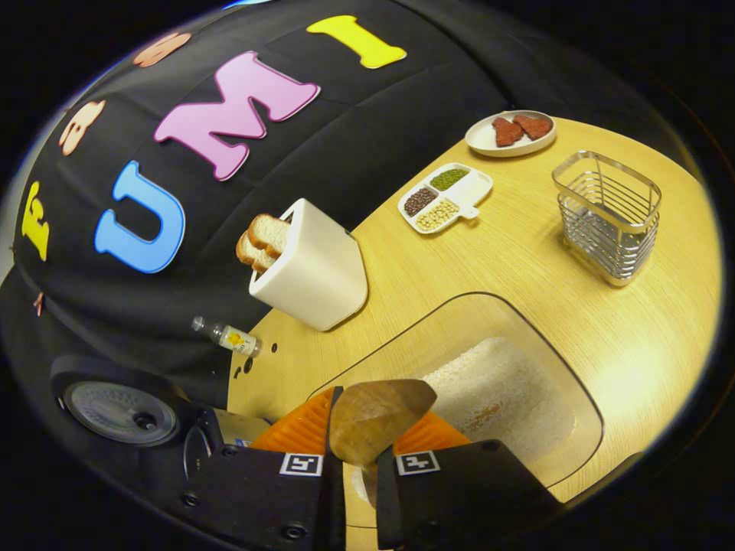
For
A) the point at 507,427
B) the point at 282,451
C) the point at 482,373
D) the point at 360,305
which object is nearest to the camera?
the point at 282,451

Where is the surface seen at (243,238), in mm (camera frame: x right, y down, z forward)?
(-189, -66, 337)

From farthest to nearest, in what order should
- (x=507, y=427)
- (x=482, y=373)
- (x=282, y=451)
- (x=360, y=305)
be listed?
(x=360, y=305), (x=482, y=373), (x=507, y=427), (x=282, y=451)

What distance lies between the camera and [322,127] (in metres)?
0.494

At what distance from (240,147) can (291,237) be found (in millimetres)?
365

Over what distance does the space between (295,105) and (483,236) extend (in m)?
0.541

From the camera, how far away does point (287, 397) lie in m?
0.396

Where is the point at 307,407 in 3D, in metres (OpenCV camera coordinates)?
(-0.029, 0.074, 0.102)

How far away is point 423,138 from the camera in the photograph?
58.3 centimetres

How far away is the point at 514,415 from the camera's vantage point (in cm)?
16.0

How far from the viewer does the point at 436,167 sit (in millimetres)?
496

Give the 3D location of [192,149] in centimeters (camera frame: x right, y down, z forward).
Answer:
(-41.8, -35.5, 40.2)

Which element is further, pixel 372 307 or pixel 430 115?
pixel 430 115

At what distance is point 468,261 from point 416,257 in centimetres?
9.6

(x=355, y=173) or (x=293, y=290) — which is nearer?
(x=293, y=290)

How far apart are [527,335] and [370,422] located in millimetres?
207

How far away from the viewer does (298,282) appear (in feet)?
1.095

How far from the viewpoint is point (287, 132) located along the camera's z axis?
47.3cm

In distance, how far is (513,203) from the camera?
11.89 inches

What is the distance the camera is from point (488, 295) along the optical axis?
0.264m

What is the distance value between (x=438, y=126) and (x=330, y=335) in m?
0.693

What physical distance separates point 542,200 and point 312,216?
37.8cm

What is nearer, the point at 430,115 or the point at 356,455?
the point at 356,455
